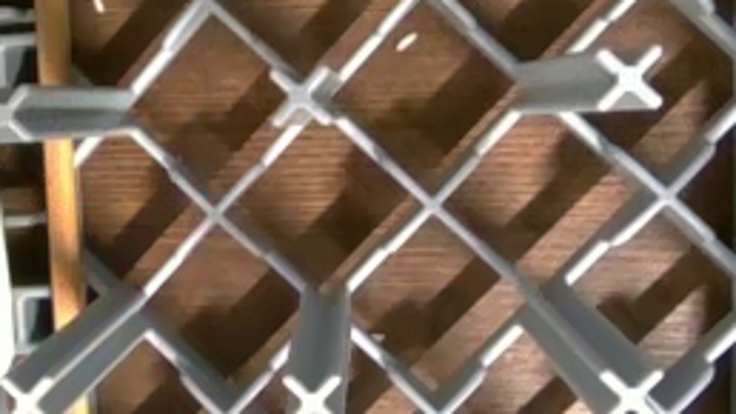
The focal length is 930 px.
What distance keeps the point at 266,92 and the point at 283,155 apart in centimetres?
1.8

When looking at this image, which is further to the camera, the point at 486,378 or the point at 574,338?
the point at 486,378

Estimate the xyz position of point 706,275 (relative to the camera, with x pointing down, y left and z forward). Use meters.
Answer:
(0.017, -0.084, 0.254)

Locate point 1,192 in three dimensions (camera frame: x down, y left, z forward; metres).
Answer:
(-0.004, 0.100, 0.241)

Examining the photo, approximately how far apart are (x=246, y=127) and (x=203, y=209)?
0.025 m

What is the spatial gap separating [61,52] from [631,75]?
0.139 meters

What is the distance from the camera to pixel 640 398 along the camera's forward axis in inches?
6.36

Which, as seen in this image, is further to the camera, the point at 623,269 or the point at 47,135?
the point at 623,269

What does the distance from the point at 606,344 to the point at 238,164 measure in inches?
4.36

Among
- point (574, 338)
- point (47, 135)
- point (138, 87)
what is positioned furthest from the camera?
point (138, 87)

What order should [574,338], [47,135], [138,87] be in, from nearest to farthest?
[47,135]
[574,338]
[138,87]

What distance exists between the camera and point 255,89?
24.9 centimetres

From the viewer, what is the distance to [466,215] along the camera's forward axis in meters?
0.252

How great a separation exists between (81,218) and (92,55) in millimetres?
45

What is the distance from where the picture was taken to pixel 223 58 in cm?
24.7

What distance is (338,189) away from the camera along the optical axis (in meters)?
0.252

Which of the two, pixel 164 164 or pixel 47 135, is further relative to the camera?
pixel 164 164

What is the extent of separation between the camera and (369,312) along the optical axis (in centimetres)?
25.6

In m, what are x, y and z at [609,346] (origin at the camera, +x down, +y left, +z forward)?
(0.026, -0.043, 0.182)

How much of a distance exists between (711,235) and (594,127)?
3.6 centimetres

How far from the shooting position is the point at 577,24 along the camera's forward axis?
0.247 meters

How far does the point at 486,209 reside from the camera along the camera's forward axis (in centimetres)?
25.2

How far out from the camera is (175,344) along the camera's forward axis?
245mm
